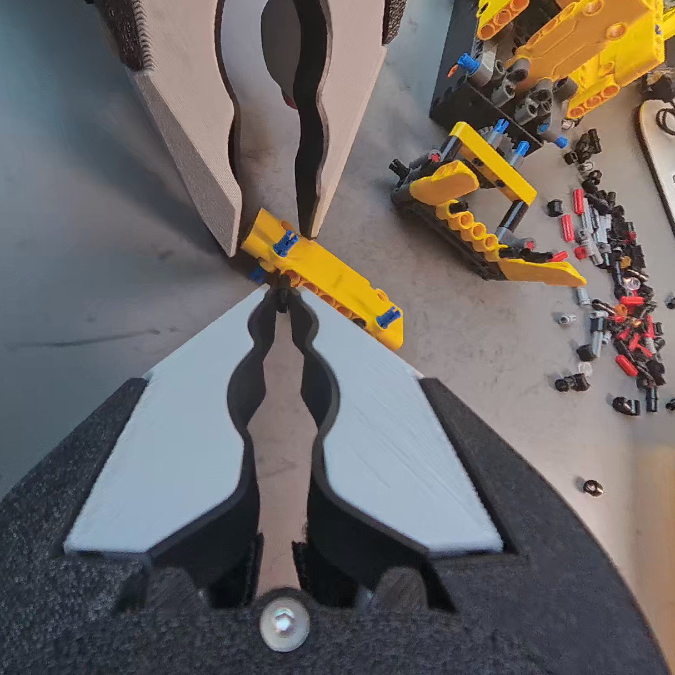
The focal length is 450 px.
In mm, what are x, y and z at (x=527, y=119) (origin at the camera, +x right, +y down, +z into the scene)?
(89, -106, 229)

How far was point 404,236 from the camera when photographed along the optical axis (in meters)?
0.212

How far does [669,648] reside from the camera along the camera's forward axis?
0.263 meters

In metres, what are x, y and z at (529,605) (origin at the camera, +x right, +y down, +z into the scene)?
(0.024, 0.034, 0.061)

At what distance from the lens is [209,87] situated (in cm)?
11.5

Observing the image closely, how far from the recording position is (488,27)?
0.685 ft

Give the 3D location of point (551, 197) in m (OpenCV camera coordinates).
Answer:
(0.124, -0.084, 0.284)

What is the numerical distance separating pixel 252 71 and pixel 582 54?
0.148m

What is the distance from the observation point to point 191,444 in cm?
7.7

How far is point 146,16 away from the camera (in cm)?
9.9

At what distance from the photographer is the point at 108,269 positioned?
0.446 ft

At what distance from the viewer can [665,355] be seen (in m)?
0.322

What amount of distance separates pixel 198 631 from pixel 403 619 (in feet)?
0.077

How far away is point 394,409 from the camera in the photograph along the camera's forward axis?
0.089 metres
